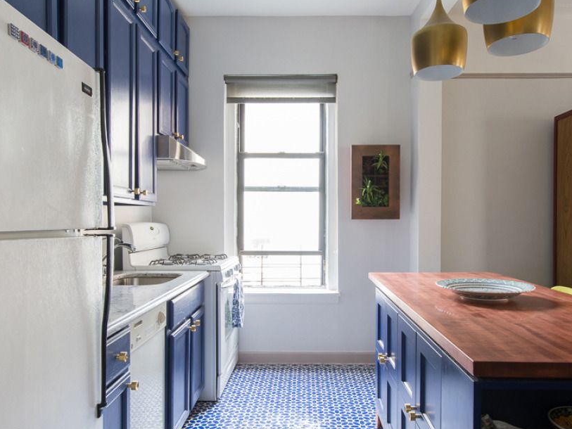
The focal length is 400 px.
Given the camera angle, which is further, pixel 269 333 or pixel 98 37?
pixel 269 333

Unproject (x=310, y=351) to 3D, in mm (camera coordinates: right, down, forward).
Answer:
(220, 1181, 3451)

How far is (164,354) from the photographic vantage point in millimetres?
2017

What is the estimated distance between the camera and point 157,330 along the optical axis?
74.9 inches

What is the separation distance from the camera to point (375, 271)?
11.3ft

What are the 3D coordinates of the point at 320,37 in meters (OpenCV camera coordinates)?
(0.30, -1.49, 3.44)

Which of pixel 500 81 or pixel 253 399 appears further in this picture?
pixel 500 81

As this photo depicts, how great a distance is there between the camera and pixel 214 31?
3476 mm

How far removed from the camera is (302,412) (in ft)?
8.44

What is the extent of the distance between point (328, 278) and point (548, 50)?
8.71 feet

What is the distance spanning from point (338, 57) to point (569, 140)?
1925 millimetres

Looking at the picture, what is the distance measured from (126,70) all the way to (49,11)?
0.68 metres

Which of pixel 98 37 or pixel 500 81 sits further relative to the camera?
pixel 500 81

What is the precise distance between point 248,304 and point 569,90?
10.6 feet

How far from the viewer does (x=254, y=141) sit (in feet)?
12.2

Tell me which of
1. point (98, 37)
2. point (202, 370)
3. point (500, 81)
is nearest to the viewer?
point (98, 37)

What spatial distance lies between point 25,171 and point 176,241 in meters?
2.59

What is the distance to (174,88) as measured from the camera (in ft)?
10.1

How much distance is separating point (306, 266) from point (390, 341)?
176 cm

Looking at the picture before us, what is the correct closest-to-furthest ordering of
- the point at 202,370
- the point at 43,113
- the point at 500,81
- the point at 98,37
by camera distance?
1. the point at 43,113
2. the point at 98,37
3. the point at 202,370
4. the point at 500,81

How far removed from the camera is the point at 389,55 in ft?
11.2

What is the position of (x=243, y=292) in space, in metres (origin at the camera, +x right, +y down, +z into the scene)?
(-0.35, 0.66, 3.39)

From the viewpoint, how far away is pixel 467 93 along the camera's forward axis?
3358 mm
